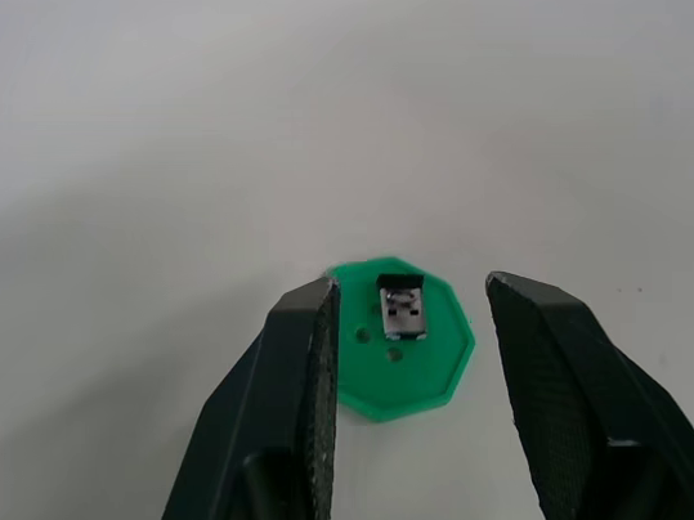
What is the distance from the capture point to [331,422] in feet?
0.280

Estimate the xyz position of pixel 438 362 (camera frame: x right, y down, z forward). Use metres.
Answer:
(0.025, 0.028, 0.137)

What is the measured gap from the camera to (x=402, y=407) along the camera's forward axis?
12.8 cm

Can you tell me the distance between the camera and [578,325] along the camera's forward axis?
7.1cm

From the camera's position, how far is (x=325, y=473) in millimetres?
74

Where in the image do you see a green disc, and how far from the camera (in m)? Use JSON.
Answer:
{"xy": [398, 350], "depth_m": 0.139}

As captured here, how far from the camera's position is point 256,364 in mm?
68

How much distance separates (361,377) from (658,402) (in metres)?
0.081

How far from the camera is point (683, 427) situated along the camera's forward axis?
60 mm

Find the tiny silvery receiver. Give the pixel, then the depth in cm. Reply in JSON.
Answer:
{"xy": [401, 309], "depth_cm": 14.2}

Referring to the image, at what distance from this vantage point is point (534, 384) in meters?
0.076

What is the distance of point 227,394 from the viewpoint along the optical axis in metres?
0.067

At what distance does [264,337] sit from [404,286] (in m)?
0.080

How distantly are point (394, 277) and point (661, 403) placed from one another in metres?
0.091

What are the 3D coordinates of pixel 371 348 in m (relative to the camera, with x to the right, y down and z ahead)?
(0.007, 0.024, 0.139)
